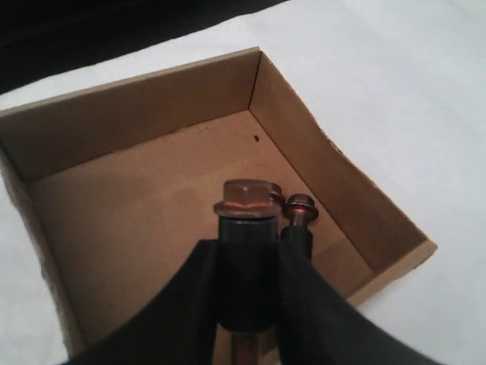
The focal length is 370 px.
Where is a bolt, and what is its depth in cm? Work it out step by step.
Pixel: (301, 211)
Edge pixels: (291, 196), (308, 223)
Apparent size = sqrt((308 - 291)**2 + (223 - 196)**2) = 32 px
Physical size ~ 1.8 cm
Distance from the camera = focal length * physical size / apparent size = 370 * 1.8 / 32 = 20.8 cm
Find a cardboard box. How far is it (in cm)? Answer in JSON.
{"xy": [120, 165], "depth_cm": 22.5}
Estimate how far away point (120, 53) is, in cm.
28.9
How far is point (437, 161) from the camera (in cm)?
27.8
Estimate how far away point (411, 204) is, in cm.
25.1
